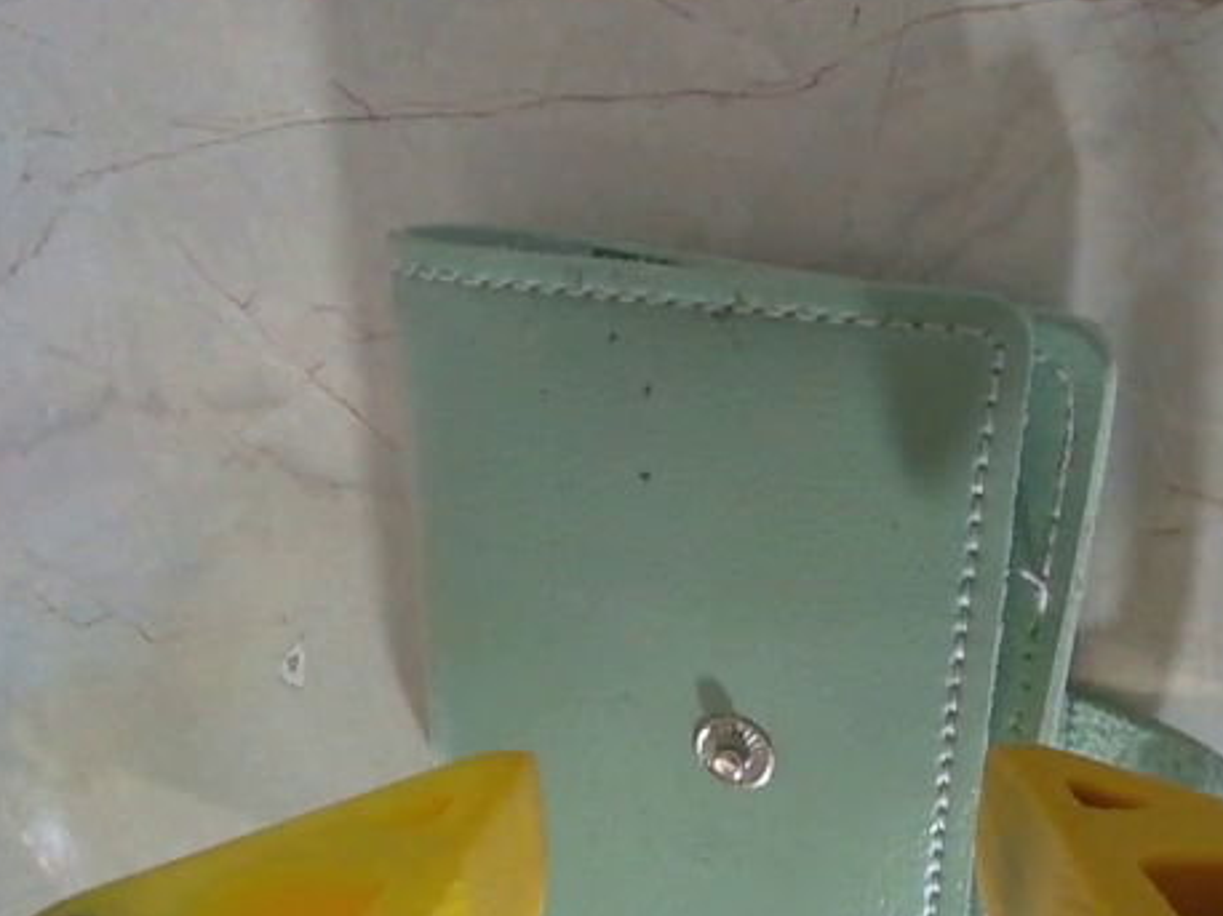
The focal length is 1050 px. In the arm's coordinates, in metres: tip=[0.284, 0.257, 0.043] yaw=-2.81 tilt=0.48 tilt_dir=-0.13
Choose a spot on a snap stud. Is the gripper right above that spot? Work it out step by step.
Snap stud: pixel (735, 751)
Going straight down, the gripper lands at: (829, 712)
Error right in the picture ≈ -0.011 m
Error up in the picture ≈ -0.008 m
Picture right, in the arm's axes = (cos(yaw), sin(yaw)) = (cos(-2.81), sin(-2.81)) = (-0.946, -0.326)
Picture up, in the arm's axes = (-sin(yaw), cos(yaw)) = (0.326, -0.946)
Move = error right * picture right + error up * picture up = -0.011 * (-0.946, -0.326) + (-0.008) * (0.326, -0.946) = (0.008, 0.011) m
New position = tip + move = (0.284, 0.257) + (0.008, 0.011) = (0.292, 0.268) m
Length of the move = sqrt(0.008^2 + 0.011^2) = 0.014 m
Lined up (within 0.02 m)? 0.014 < 0.02, so yes
